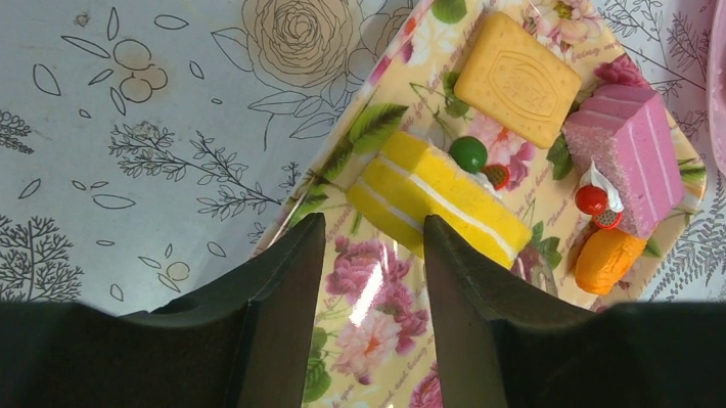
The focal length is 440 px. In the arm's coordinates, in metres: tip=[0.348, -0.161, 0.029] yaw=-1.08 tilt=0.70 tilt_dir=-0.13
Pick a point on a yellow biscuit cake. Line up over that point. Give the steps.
Yellow biscuit cake: pixel (518, 85)
Spot straight below the gripper: (375, 222)
Error right in the picture ≈ 0.066 m
Error up in the picture ≈ 0.041 m
Picture right, in the arm's axes = (cos(yaw), sin(yaw)) = (cos(-1.08), sin(-1.08)) = (0.471, -0.882)
Picture up, in the arm's axes = (-sin(yaw), cos(yaw)) = (0.882, 0.471)
Move = error right * picture right + error up * picture up = 0.066 * (0.471, -0.882) + 0.041 * (0.882, 0.471) = (0.067, -0.039) m
New position = tip + move = (0.348, -0.161) + (0.067, -0.039) = (0.415, -0.200) m
Length of the move = sqrt(0.067^2 + (-0.039)^2) = 0.078 m
Already lined up (within 0.02 m)? 0.078 >= 0.02, so no
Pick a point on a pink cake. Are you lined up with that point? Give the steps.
Pink cake: pixel (616, 131)
Spot straight below the gripper: (375, 222)
Error right in the picture ≈ 0.103 m
Error up in the picture ≈ 0.023 m
Picture right, in the arm's axes = (cos(yaw), sin(yaw)) = (cos(-1.08), sin(-1.08)) = (0.471, -0.882)
Picture up, in the arm's axes = (-sin(yaw), cos(yaw)) = (0.882, 0.471)
Move = error right * picture right + error up * picture up = 0.103 * (0.471, -0.882) + 0.023 * (0.882, 0.471) = (0.069, -0.080) m
New position = tip + move = (0.348, -0.161) + (0.069, -0.080) = (0.417, -0.241) m
Length of the move = sqrt(0.069^2 + (-0.080)^2) = 0.106 m
Lined up (within 0.02 m)? 0.106 >= 0.02, so no
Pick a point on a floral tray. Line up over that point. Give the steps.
Floral tray: pixel (371, 367)
Spot straight below the gripper: (375, 222)
Error right in the picture ≈ 0.006 m
Error up in the picture ≈ -0.079 m
Picture right, in the arm's axes = (cos(yaw), sin(yaw)) = (cos(-1.08), sin(-1.08)) = (0.471, -0.882)
Picture up, in the arm's axes = (-sin(yaw), cos(yaw)) = (0.882, 0.471)
Move = error right * picture right + error up * picture up = 0.006 * (0.471, -0.882) + (-0.079) * (0.882, 0.471) = (-0.067, -0.043) m
New position = tip + move = (0.348, -0.161) + (-0.067, -0.043) = (0.281, -0.204) m
Length of the move = sqrt((-0.067)^2 + (-0.043)^2) = 0.080 m
Already lined up (within 0.02 m)? 0.080 >= 0.02, so no
